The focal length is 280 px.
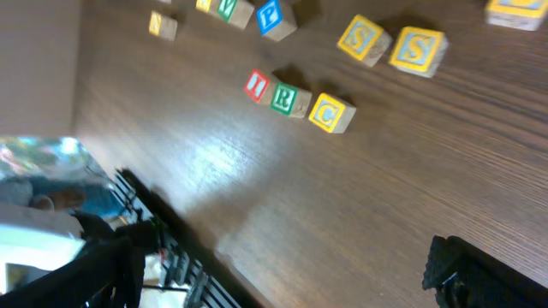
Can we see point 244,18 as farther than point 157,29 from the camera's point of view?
No

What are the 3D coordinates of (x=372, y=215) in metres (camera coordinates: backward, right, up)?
(-0.280, 0.102, -0.063)

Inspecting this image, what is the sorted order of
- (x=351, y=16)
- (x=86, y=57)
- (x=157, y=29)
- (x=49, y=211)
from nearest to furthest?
(x=351, y=16) → (x=49, y=211) → (x=157, y=29) → (x=86, y=57)

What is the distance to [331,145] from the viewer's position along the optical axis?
304mm

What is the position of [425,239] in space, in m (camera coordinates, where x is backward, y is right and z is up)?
(-0.251, 0.140, -0.078)

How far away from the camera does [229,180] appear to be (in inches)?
16.03

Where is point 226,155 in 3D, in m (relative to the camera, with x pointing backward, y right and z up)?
(-0.410, -0.066, -0.003)

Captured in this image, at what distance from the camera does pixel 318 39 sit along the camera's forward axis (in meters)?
0.308

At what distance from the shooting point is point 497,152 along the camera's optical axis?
0.710 ft

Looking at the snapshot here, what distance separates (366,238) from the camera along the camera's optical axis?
0.285 meters

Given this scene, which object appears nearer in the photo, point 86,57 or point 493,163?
point 493,163

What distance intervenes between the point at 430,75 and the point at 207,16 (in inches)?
12.89

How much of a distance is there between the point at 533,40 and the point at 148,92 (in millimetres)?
546

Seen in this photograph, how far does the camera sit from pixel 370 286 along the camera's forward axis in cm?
28.5

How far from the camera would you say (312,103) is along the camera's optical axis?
316mm

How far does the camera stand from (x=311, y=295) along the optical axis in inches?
13.02

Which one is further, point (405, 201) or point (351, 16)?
point (351, 16)

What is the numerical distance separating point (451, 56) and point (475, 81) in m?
0.029

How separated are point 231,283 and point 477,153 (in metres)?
0.359

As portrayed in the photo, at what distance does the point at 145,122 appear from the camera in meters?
0.548

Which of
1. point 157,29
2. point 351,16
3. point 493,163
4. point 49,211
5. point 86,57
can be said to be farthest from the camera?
point 86,57

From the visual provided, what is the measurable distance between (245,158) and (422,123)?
0.732 ft

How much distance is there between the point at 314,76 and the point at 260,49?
91 millimetres
